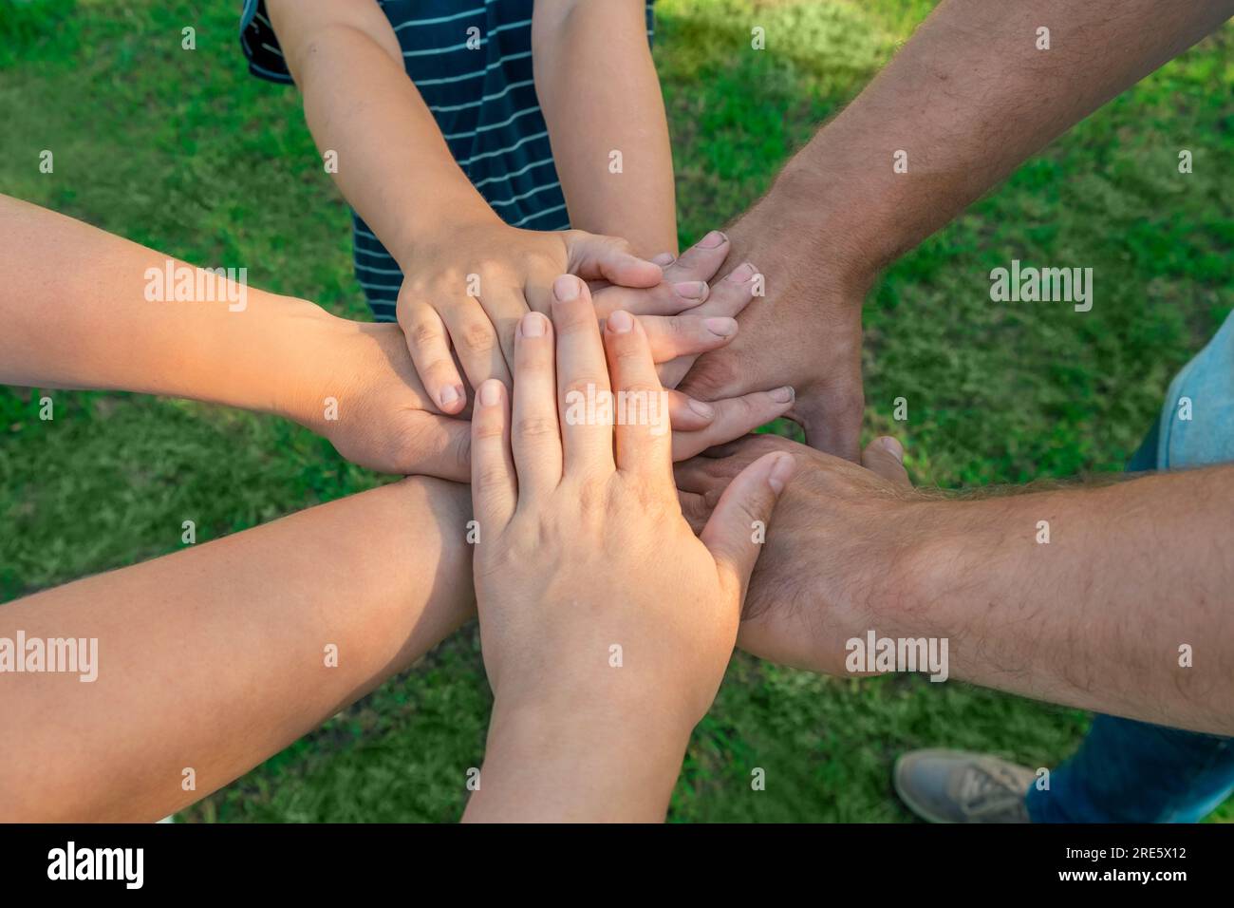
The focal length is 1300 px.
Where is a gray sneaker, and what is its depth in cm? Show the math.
Position in the image: (962, 787)
Opposite edges: (892, 777), (1023, 794)
Size in pixels = sqrt((1023 - 892)^2 + (794 - 777)^2) = 132 px
Real size: about 17.0 cm
Distance = focal length * real size / size in pixels = 1300 * 17.0 / 132 = 167.4 cm
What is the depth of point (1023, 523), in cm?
102.6
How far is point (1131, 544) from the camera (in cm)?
95.4
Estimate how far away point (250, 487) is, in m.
1.991
